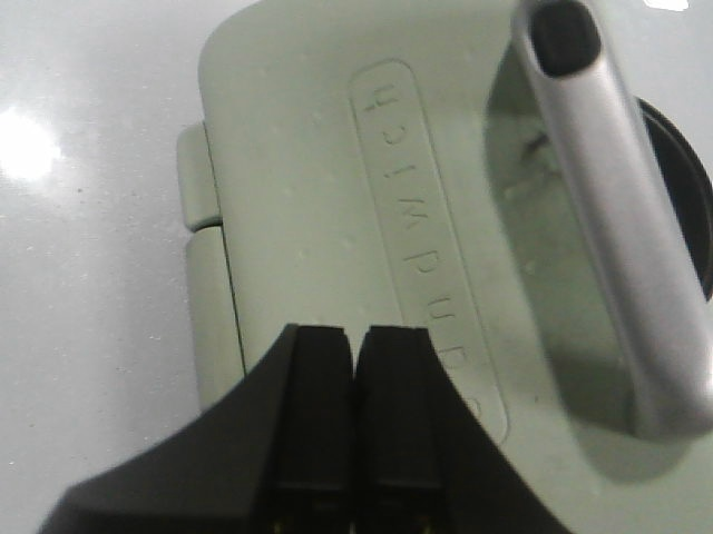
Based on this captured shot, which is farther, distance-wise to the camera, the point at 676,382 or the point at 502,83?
the point at 502,83

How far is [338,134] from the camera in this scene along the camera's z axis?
20.6cm

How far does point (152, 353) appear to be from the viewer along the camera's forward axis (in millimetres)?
296

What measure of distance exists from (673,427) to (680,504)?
1.33 inches

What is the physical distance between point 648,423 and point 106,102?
12.48 inches

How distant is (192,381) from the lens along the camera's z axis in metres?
0.299

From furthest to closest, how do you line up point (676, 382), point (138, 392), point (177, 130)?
point (177, 130)
point (138, 392)
point (676, 382)

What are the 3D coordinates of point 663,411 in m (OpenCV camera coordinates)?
(0.086, 0.047, 0.155)

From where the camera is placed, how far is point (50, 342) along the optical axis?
0.915ft

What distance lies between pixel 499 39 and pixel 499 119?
2.8 centimetres

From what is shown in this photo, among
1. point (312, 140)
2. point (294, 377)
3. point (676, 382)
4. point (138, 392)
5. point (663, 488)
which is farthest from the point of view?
point (138, 392)

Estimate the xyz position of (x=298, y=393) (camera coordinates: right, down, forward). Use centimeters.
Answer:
(-1.0, 2.5, 9.1)

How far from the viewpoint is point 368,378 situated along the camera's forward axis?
96 millimetres

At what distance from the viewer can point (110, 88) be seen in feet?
1.083

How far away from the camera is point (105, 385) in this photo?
283 millimetres

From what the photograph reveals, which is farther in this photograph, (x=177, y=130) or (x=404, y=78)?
(x=177, y=130)

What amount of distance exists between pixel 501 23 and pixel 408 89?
39 mm

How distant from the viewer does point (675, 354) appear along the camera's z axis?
0.146 meters

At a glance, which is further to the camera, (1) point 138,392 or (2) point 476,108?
(1) point 138,392

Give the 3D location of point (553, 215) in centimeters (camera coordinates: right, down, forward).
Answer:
(6.6, -0.9, 18.5)

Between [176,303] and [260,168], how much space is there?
0.131 meters

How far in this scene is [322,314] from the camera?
0.196 meters

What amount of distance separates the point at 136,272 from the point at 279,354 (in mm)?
232
